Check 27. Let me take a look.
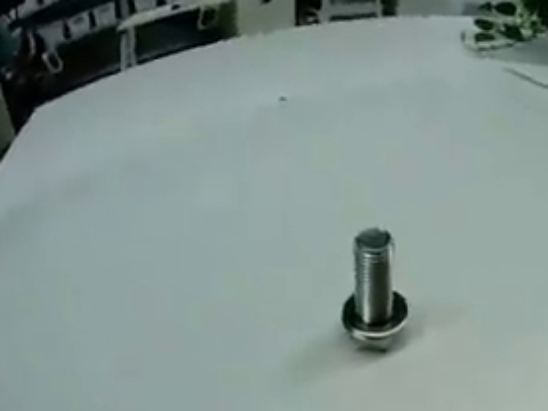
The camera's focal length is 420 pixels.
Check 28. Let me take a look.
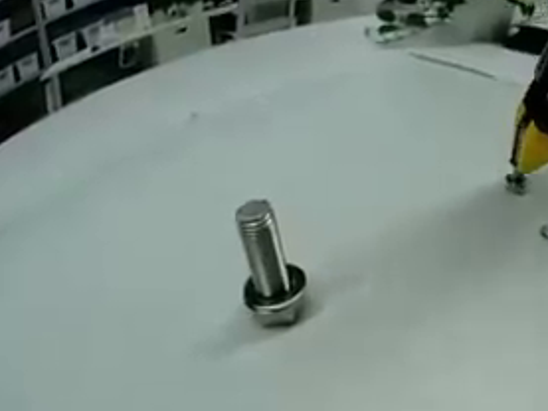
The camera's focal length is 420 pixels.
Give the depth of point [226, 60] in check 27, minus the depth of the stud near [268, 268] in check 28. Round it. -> 25 in.
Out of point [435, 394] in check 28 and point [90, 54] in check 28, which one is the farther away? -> Point [90, 54] in check 28.
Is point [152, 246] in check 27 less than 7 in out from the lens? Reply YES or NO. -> NO.
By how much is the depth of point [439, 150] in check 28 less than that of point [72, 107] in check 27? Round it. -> 18 in.
